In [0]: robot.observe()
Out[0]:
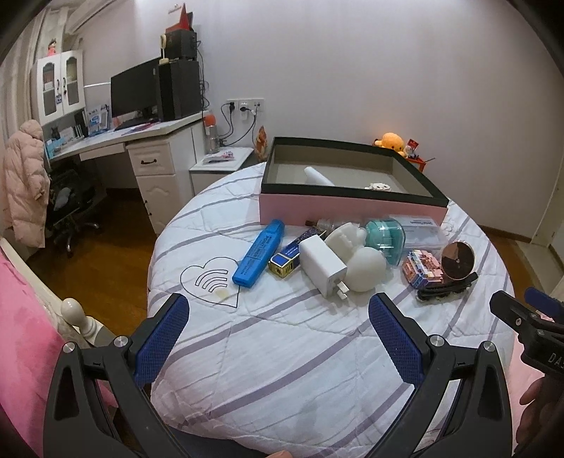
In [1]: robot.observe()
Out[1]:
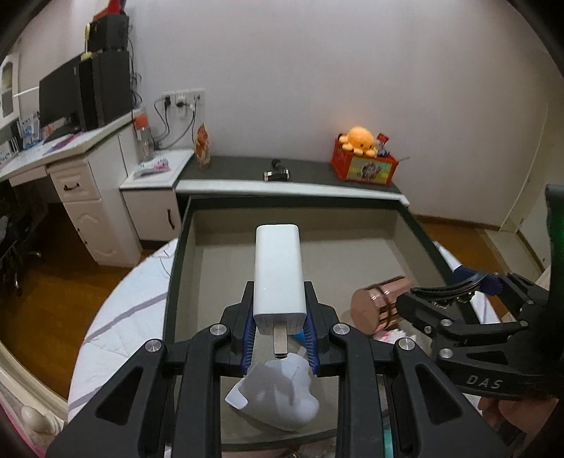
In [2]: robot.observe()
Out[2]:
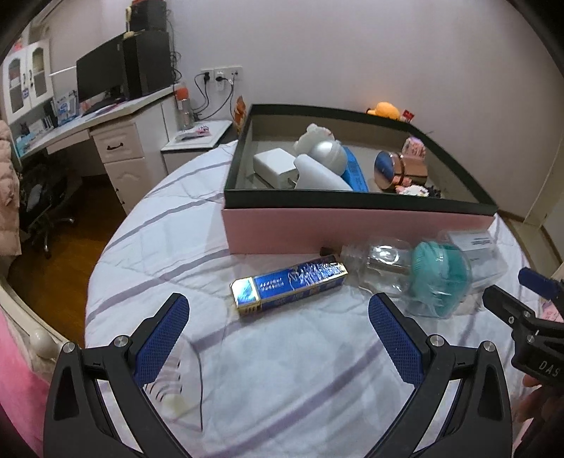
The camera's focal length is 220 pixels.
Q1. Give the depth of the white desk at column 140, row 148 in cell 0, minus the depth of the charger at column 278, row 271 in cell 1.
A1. 82.4 cm

